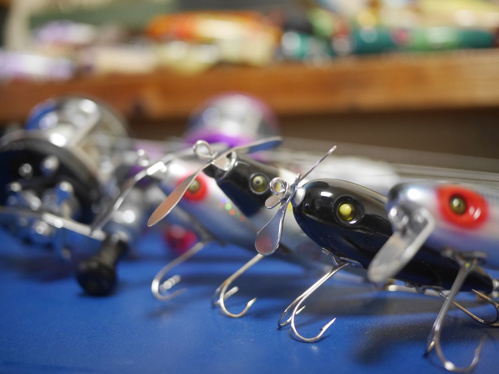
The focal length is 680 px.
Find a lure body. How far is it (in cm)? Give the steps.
Pixel: (369, 233)
Endpoints: (299, 194), (489, 291)
Apparent span = sqrt((489 - 299)**2 + (291 - 194)**2) = 213 px
Actual span ~ 6.2 cm
Distance from the camera = focal length * actual span / apparent span = 680 * 6.2 / 213 = 19.8 cm
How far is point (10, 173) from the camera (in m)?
0.263
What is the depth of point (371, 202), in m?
0.197
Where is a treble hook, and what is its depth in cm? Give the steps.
Pixel: (302, 299)
Endpoints: (293, 331), (344, 261)
Apparent span = sqrt((344 - 293)**2 + (331 - 261)**2) = 87 px
Actual span ~ 2.6 cm
Distance from the camera = focal length * actual span / apparent span = 680 * 2.6 / 87 = 20.3 cm
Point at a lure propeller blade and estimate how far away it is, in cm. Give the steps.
Pixel: (210, 161)
Endpoints: (147, 222), (279, 136)
Apparent span = sqrt((279 - 147)**2 + (222 - 136)**2) = 158 px
Actual span ~ 4.9 cm
Distance from the camera = focal length * actual span / apparent span = 680 * 4.9 / 158 = 21.1 cm
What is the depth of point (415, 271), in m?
0.198
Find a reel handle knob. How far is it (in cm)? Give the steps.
Pixel: (101, 267)
Endpoints: (87, 293), (120, 235)
Apparent span = sqrt((120 - 87)**2 + (293 - 235)**2) = 67 px
Actual span ~ 2.4 cm
Distance from the camera = focal length * actual span / apparent span = 680 * 2.4 / 67 = 24.4 cm
